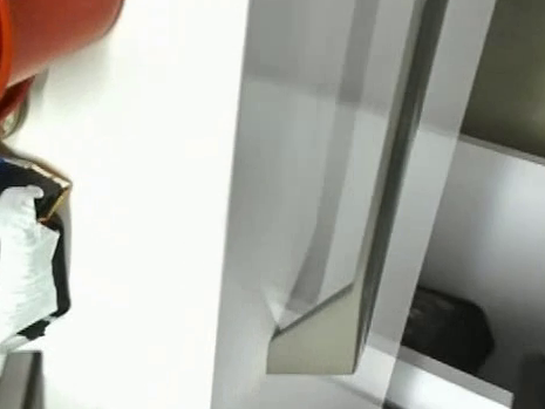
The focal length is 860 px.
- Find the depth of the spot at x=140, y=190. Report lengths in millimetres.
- 424 mm
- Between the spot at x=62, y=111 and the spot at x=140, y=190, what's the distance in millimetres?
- 56 mm
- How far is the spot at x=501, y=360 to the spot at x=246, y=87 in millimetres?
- 950 mm
